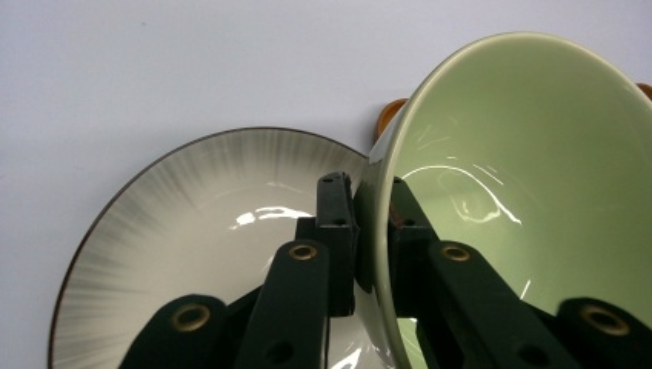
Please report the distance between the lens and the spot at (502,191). Depth: 16.2 centimetres.
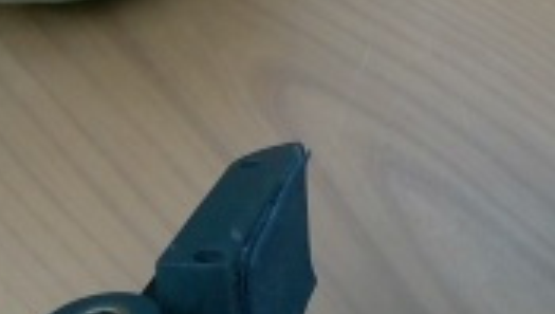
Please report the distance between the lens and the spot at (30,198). Depth: 17.1 centimetres.
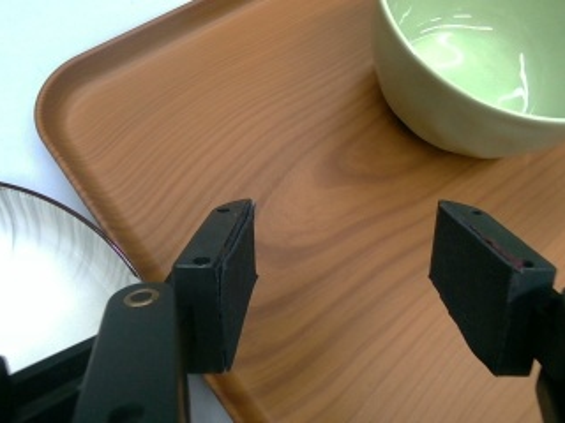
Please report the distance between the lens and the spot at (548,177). Depth: 18.9 centimetres.
